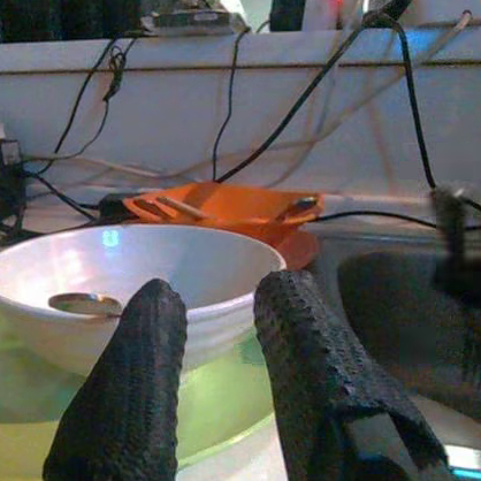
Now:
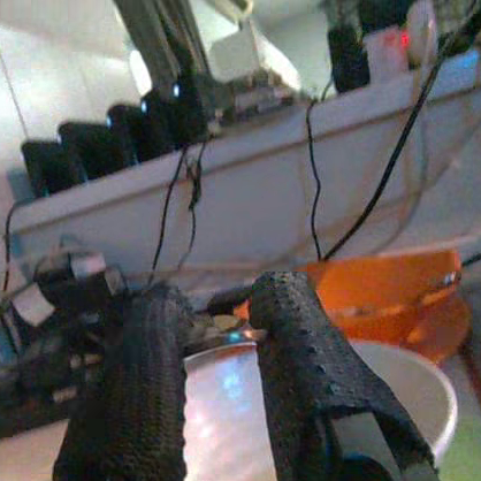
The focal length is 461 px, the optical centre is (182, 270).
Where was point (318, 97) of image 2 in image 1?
[252, 28]
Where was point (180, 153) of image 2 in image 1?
[107, 42]
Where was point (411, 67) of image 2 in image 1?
[337, 27]
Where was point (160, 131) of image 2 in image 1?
[92, 12]
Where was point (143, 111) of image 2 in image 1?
out of view
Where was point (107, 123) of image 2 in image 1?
out of view
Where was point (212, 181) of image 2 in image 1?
[133, 79]
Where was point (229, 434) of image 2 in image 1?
[95, 287]
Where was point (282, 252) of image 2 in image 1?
[181, 167]
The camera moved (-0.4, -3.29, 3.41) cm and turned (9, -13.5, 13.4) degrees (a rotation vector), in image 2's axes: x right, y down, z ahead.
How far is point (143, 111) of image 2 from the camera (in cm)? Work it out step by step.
Match in image 1: out of view, so can't triangulate
Estimated depth ≈ 72.9 cm
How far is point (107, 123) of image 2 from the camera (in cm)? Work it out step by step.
Match in image 1: out of view, so can't triangulate
Estimated depth ≈ 77.0 cm
